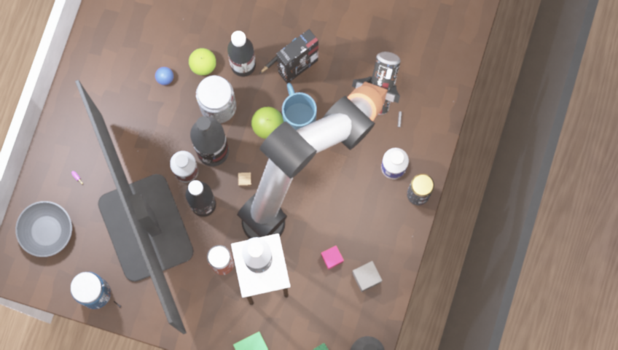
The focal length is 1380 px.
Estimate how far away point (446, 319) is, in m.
4.118
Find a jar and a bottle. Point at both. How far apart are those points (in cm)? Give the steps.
Jar: at (90, 290), depth ≈ 306.1 cm
Bottle: at (241, 55), depth ≈ 312.9 cm
Difference in the image plane ≈ 62.3 cm
Depth difference = 312.9 − 306.1 = 6.8 cm
Distance = √(difference in the image plane² + depth difference²) = √(62.3² + 6.8²) = 62.7 cm
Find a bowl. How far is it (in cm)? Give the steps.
Pixel: (43, 229)
Edges: (15, 228), (71, 228)
Span in the image = 71 − 15 = 56 px
Real span ≈ 12.7 cm
Depth = focal length × real span ÷ span in the image = 1380 × 12.7 ÷ 56 = 313.0 cm
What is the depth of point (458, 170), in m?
4.199
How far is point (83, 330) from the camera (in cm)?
411.1
